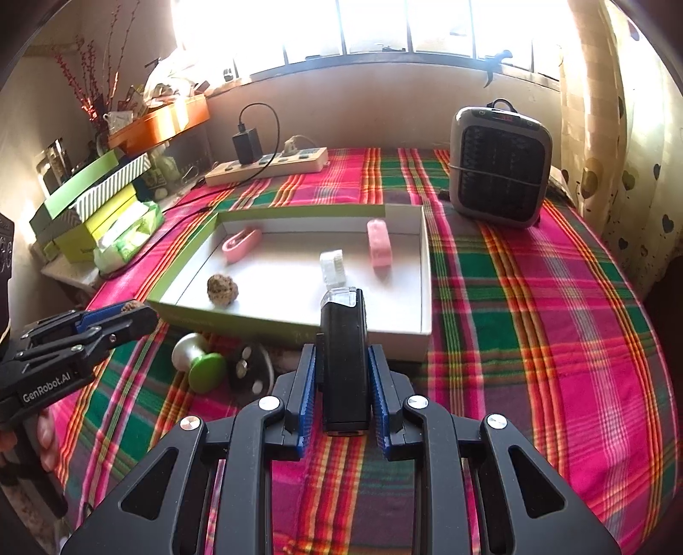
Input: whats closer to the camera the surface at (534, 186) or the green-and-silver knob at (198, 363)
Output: green-and-silver knob at (198, 363)
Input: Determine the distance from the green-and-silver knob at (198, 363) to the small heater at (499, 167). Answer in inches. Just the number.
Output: 12.6
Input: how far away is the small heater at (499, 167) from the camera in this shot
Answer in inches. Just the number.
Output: 8.5
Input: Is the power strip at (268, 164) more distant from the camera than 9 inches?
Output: Yes.
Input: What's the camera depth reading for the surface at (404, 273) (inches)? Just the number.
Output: 8.9
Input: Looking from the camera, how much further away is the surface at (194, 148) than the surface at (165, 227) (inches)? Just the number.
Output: 5.9
